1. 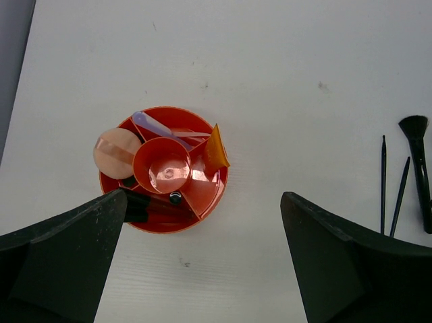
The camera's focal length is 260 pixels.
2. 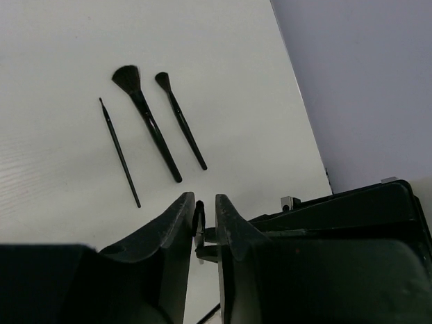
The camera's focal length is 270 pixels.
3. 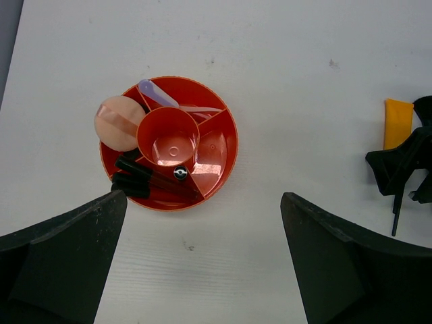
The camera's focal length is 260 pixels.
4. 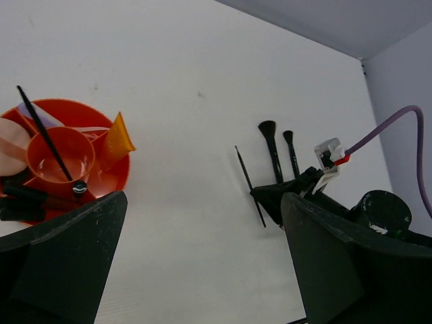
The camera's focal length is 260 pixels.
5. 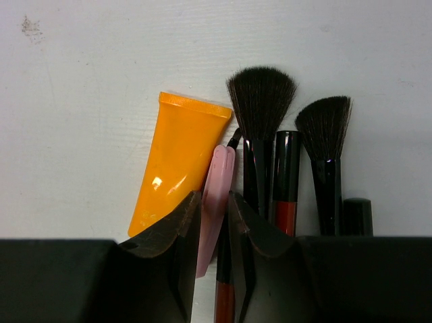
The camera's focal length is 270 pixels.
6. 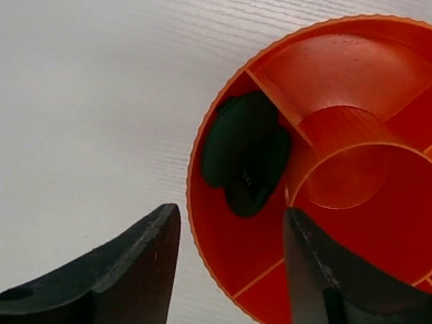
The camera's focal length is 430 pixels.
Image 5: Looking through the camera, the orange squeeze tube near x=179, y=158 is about 0.154 m away.
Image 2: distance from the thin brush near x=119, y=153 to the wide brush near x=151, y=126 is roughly 0.064 m
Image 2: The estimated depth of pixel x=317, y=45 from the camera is 0.694 m.
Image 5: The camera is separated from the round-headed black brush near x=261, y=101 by 0.143 m.
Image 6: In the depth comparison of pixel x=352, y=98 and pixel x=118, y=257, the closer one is pixel x=118, y=257.
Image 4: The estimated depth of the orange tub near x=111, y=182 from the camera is 0.367 m.
